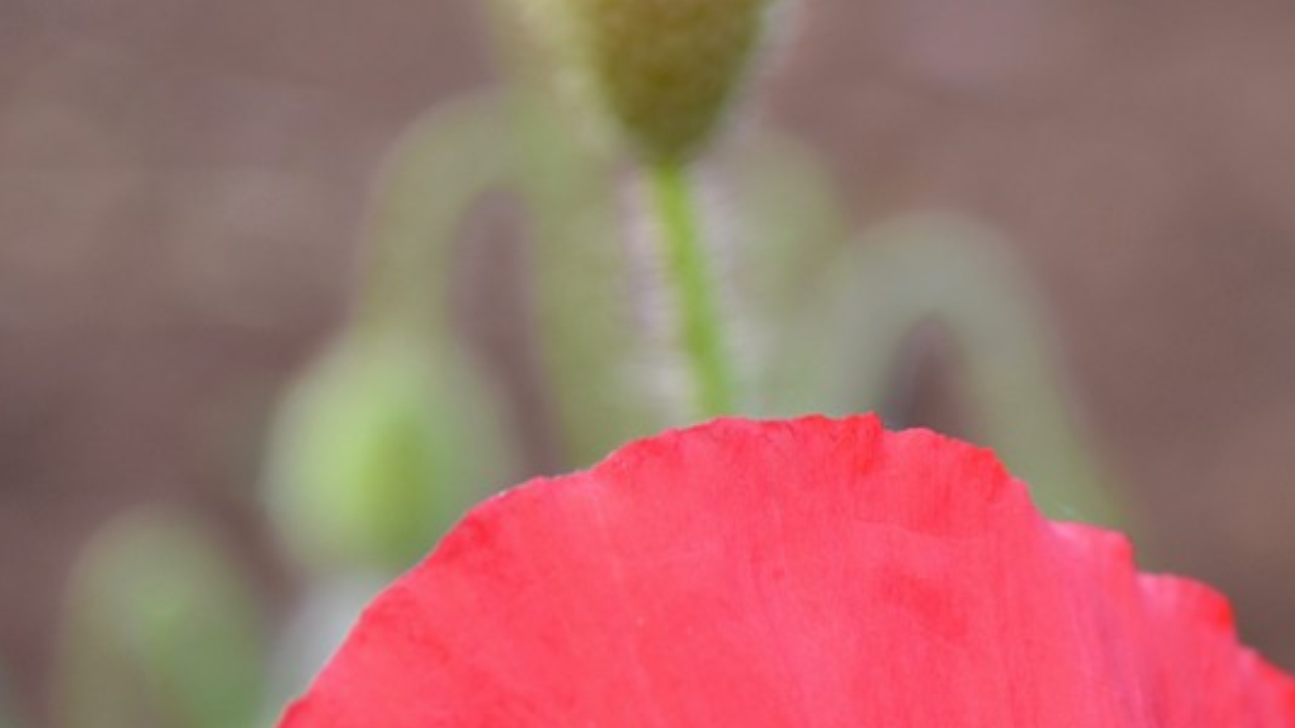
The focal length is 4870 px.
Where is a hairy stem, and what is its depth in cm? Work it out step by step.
Pixel: (693, 293)
Edge pixels: (669, 168), (720, 414)
Span in the image = sqrt((720 - 669)**2 + (414 - 168)**2) = 251 px
Actual span ~ 1.3 cm
Distance = focal length * actual span / span in the image = 4870 * 1.3 / 251 = 25.2 cm
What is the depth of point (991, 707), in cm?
20.1
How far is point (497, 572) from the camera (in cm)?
19.6
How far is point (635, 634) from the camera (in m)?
0.20
